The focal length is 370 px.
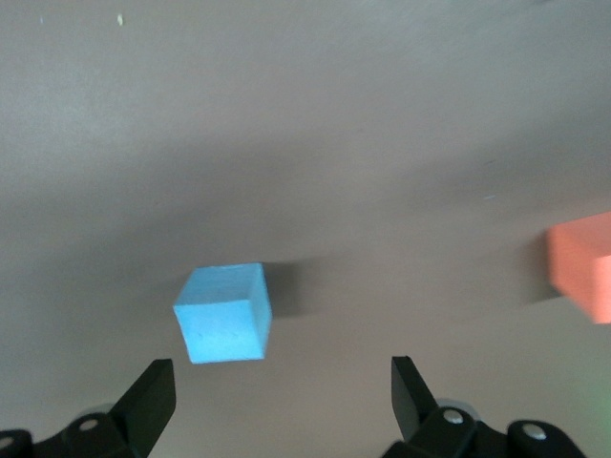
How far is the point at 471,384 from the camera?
0.38m

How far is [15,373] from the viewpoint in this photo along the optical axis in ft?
1.27

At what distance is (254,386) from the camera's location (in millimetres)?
391

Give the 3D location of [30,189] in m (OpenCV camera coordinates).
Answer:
(-0.235, -0.035, 0.309)

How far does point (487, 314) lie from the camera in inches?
13.57

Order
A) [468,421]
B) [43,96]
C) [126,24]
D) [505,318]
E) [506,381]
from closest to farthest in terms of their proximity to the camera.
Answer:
[468,421], [126,24], [43,96], [505,318], [506,381]

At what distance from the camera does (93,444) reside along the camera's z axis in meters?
0.10

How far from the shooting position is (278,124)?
0.28m

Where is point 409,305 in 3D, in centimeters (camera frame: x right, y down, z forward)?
(9.4, 7.0, 34.4)

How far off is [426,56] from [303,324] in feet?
0.82

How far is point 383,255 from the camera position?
324 millimetres

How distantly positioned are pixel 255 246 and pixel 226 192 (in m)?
0.05

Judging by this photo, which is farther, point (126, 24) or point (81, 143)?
point (81, 143)

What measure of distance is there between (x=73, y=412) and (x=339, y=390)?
29.6 cm

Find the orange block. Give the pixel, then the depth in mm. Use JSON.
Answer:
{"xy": [582, 265], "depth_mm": 276}

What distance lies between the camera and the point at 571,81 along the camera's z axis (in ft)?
0.87

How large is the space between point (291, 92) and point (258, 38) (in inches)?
1.68

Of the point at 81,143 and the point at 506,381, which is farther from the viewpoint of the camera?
the point at 506,381
